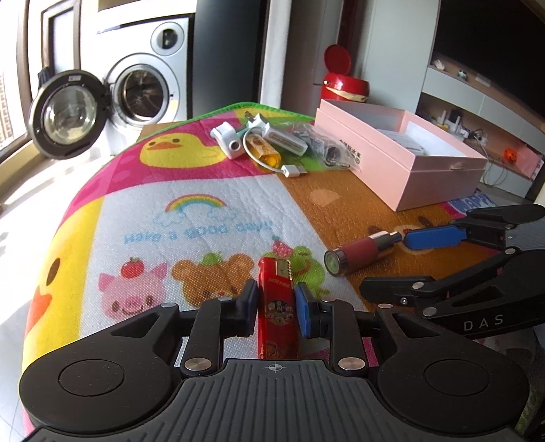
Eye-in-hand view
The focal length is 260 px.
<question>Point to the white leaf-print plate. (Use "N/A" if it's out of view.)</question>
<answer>N/A</answer>
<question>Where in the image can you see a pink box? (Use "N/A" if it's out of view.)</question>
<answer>column 406, row 159</answer>
